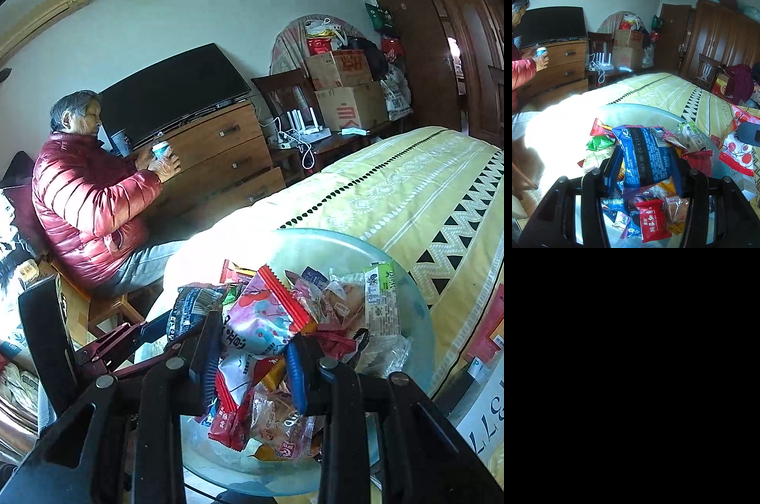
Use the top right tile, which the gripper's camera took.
estimated depth of the point at column 741, row 90 = 1.1 meters
lens-to-blue snack packet at column 645, row 154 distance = 0.1 meters
est. distance the point at column 735, row 91 to the blue snack packet at column 645, row 154 = 1.8 meters
foreground pick, the point at column 716, row 79 vs the point at column 735, row 91 = the point at column 735, row 91
farther one between the point at column 625, row 56 and the point at column 665, row 43 = the point at column 665, row 43
